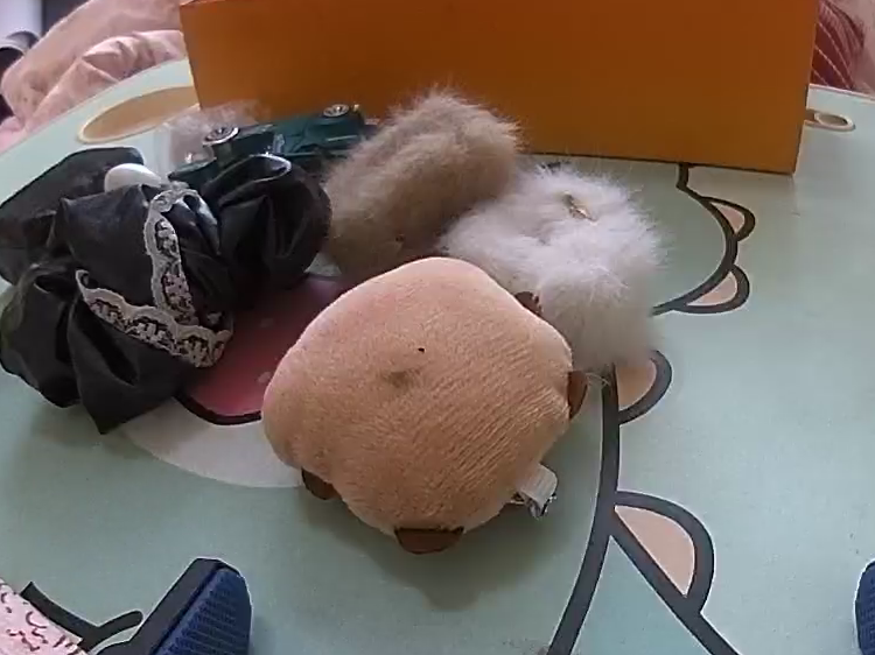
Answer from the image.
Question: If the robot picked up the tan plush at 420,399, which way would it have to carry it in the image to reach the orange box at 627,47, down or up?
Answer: Up

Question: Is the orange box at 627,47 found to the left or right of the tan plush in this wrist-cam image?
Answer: Right

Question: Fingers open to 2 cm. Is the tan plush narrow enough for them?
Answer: No

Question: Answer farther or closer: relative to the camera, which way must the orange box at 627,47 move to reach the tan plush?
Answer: Closer

